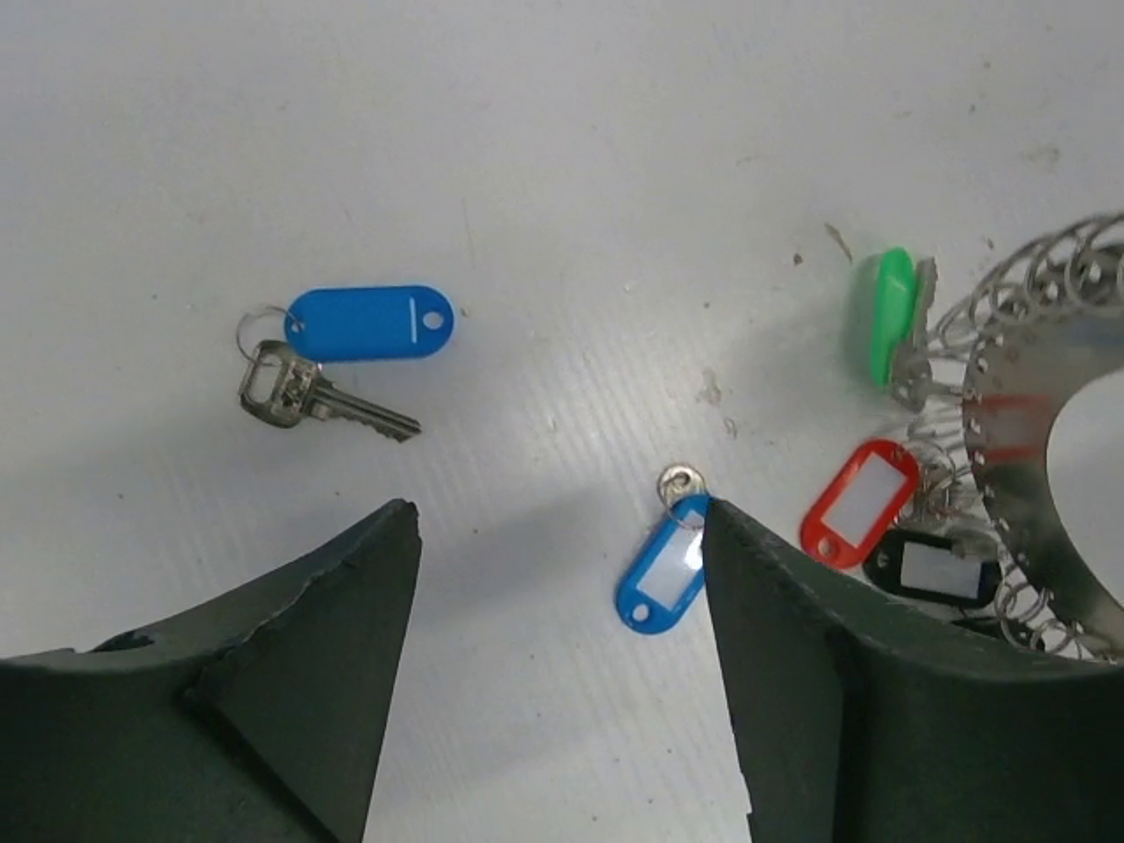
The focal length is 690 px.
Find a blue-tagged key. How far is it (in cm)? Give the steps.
Pixel: (338, 324)
Opposite edges: (285, 327), (453, 320)
Apparent size = sqrt((453 - 285)^2 + (327 - 320)^2) = 168 px
Real size ≈ 4.8 cm
Depth = focal length * real size / apparent size = 690 * 4.8 / 168 = 19.7 cm
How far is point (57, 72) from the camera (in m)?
0.19
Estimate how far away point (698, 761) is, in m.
0.22
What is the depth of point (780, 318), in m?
0.23
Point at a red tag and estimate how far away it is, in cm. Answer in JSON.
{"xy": [871, 487], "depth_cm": 22.8}
